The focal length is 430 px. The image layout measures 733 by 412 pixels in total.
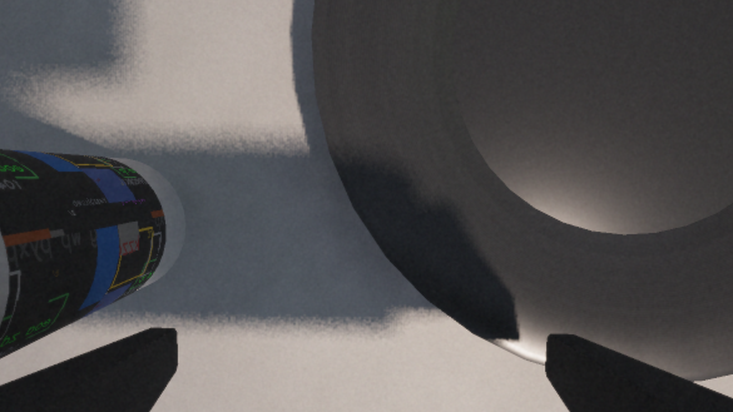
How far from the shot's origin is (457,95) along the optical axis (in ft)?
0.47

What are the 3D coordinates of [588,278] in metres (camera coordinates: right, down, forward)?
(0.072, 0.024, 0.143)

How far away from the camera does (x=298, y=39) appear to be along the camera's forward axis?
5.81 inches

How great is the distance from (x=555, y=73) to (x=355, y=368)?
0.12 m

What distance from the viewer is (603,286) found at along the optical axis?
14.3 centimetres

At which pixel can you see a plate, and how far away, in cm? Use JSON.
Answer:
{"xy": [556, 154], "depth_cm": 14.6}

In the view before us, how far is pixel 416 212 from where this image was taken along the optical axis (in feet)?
0.45

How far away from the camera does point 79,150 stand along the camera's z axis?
150 millimetres

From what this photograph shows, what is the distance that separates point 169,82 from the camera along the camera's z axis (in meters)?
0.15

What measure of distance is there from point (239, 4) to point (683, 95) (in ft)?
0.49

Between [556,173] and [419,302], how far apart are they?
2.52 inches

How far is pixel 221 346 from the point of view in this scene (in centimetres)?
15.5

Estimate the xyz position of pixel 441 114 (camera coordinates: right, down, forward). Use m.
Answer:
(0.025, -0.030, 0.143)

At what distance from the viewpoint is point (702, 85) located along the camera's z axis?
0.474ft

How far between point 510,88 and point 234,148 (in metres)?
0.10
